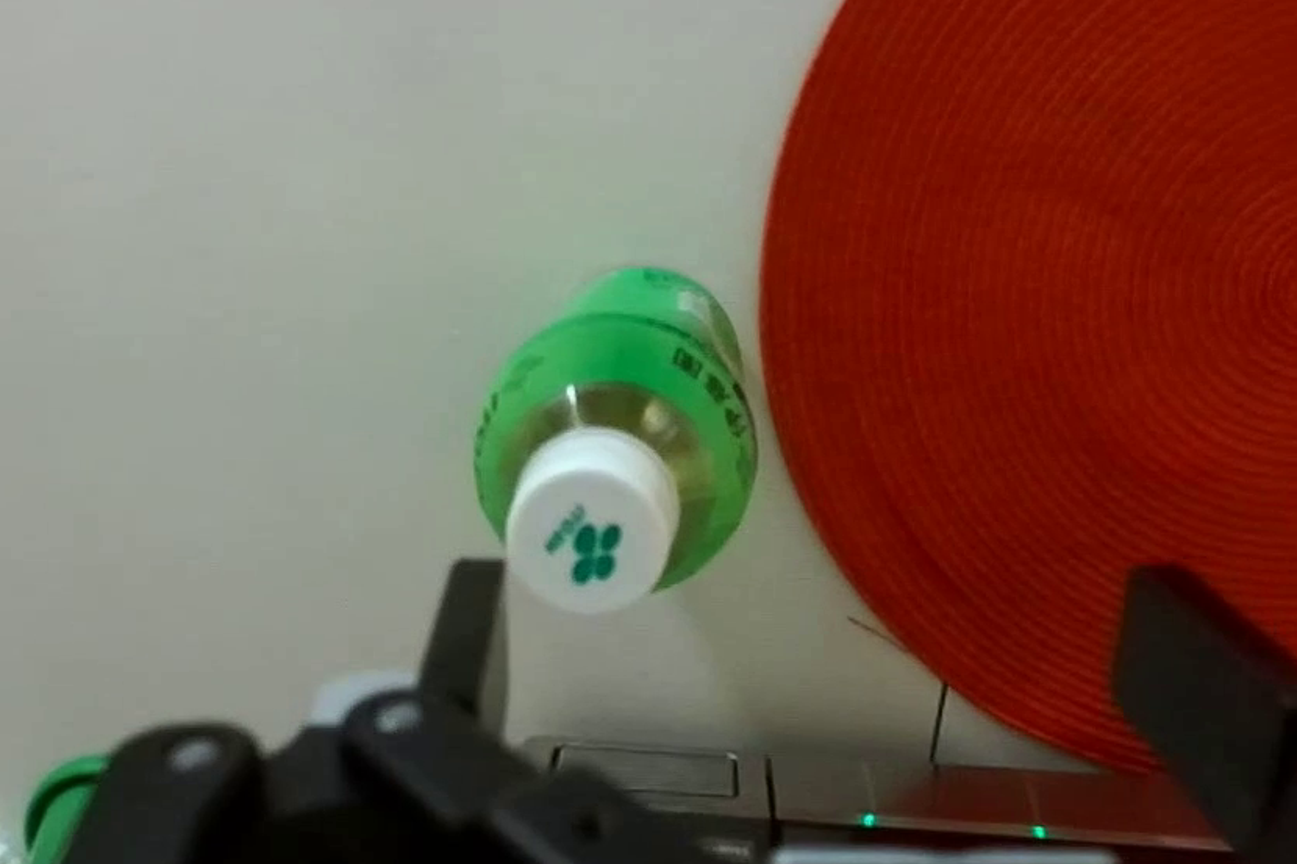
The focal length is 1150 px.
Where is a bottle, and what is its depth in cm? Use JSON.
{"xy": [616, 442], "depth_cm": 20.6}
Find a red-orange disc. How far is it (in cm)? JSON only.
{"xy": [1185, 224], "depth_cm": 37.5}
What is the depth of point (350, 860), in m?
0.11
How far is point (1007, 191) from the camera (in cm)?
37.6
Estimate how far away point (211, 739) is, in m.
0.11
